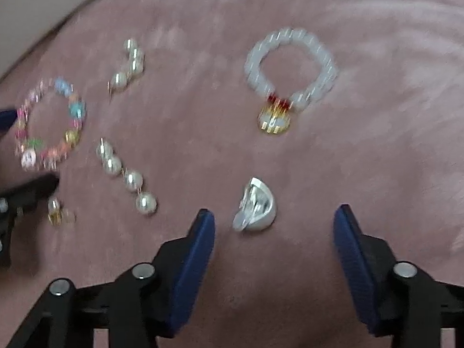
the silver shell-shaped earring seen at (255, 215) width (real) (millimeters): 19
depth to the gold charm seen at (274, 120) (millimeters): 167
the gold charm seen at (274, 120) span across (millimeters): 19
